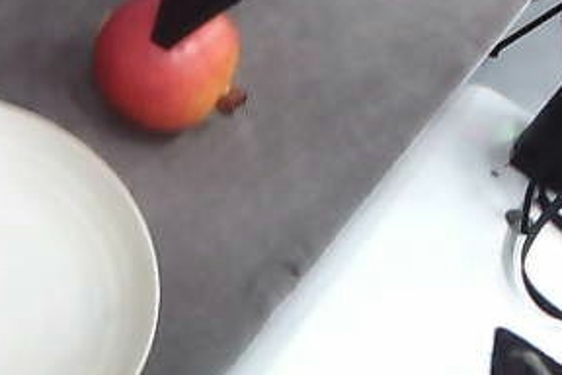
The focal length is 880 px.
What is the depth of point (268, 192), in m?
0.508
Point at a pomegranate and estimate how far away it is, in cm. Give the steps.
Pixel: (166, 88)
Edge pixels: (94, 67), (239, 53)
Apparent size = √((239 − 94)² + (67 − 53)²) = 146 px
Physical size ≈ 8.1 cm
Depth = focal length × physical size ÷ apparent size = 880 × 8.1 ÷ 146 = 48.8 cm
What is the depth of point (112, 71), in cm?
48.1
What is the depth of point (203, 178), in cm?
50.1
